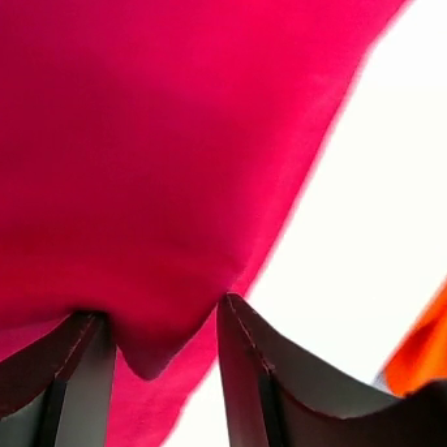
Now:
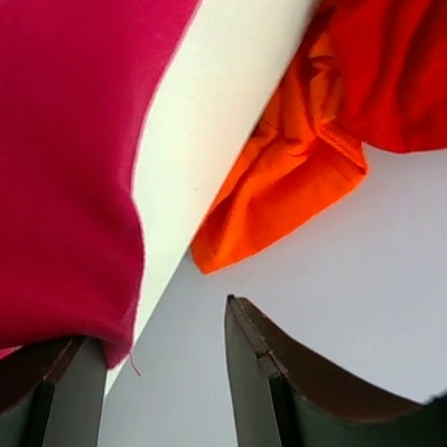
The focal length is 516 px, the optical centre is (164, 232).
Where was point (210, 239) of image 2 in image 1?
[406, 362]
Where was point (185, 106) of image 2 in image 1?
[392, 229]
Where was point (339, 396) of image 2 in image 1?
on the gripper
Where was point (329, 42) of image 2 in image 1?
out of view
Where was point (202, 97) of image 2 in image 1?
[410, 222]
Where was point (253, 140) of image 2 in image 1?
out of view
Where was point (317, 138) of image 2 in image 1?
out of view
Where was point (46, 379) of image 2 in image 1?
on the gripper
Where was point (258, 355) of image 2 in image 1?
on the gripper
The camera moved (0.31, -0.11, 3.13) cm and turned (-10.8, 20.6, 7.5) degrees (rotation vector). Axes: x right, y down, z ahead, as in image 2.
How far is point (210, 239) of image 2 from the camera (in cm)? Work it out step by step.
In image 1: (406, 362)
Lens distortion: small
With the camera's turn undone = (406, 362) rotated by (10.8, -20.6, -7.5) degrees = (209, 237)
Shift in y = 237 - 239 = -2 px, too small to triangulate
Depth by eye ≈ 39.6 cm
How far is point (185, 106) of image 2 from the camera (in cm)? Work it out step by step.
In image 1: (392, 229)
Lens distortion: small
With the camera's turn undone = (392, 229) rotated by (10.8, -20.6, -7.5) degrees = (188, 118)
Shift in y = 118 - 106 = 12 px
Pixels from centre = 118 - 232 = -114 px
Depth = (focal length · move down - pixels from centre · move ahead) / shift = (516 · (-0.11) - (-114) · 3.13) / 12 = (-56.76 - (-356.82)) / 12 = 300.06 / 12 = 25.0 cm
